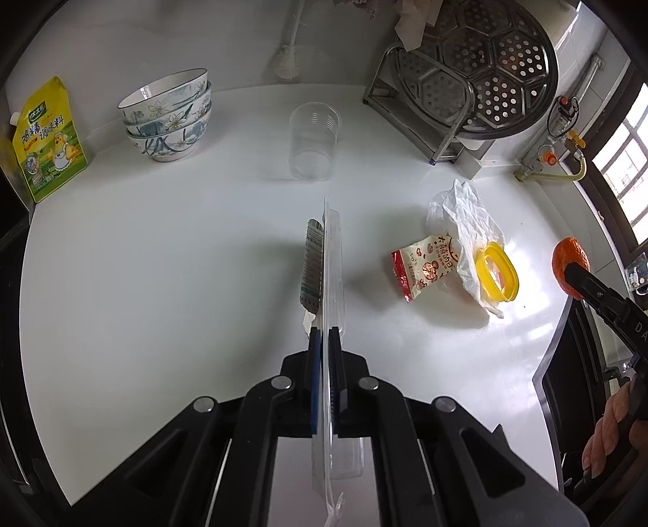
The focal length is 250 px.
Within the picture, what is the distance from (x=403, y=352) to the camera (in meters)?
0.214

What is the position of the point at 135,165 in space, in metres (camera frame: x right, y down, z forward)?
(-0.256, -0.143, 0.241)

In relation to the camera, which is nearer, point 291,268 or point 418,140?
point 291,268

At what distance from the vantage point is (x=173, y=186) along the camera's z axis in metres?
0.239

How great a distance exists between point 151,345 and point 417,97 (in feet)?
1.694

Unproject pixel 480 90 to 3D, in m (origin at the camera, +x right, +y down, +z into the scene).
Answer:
(0.241, -0.279, 0.247)

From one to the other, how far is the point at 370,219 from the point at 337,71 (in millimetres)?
329

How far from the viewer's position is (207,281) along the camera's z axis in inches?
7.97

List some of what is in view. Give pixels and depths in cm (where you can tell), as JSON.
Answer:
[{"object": "white bag", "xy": [466, 219], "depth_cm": 24.9}, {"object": "counter", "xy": [162, 264], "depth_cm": 19.8}, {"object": "clear plastic package", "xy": [330, 260]}]

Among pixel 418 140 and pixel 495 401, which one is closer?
pixel 495 401

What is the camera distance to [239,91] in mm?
311

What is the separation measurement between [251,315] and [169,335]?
0.245 feet

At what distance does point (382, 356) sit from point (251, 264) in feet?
0.471

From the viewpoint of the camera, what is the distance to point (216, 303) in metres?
0.196

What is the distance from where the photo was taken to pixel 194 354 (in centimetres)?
17.2

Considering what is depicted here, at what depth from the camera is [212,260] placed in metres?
0.212

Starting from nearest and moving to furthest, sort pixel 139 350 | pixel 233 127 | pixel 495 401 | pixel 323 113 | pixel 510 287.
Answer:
pixel 139 350
pixel 495 401
pixel 510 287
pixel 323 113
pixel 233 127

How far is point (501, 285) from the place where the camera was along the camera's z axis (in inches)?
9.86
